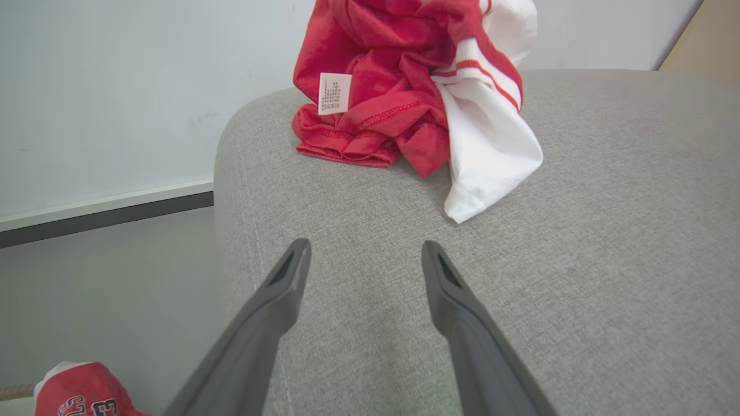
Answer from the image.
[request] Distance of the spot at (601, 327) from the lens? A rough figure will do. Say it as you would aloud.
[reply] Thirteen centimetres
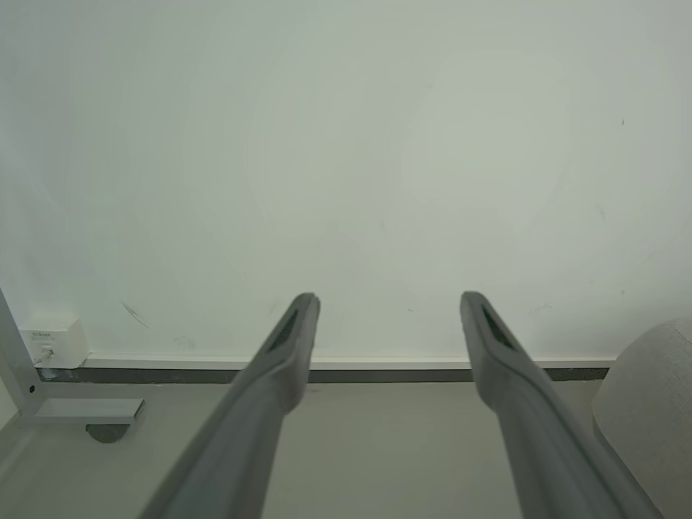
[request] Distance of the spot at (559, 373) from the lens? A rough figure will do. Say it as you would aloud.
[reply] Eighty centimetres
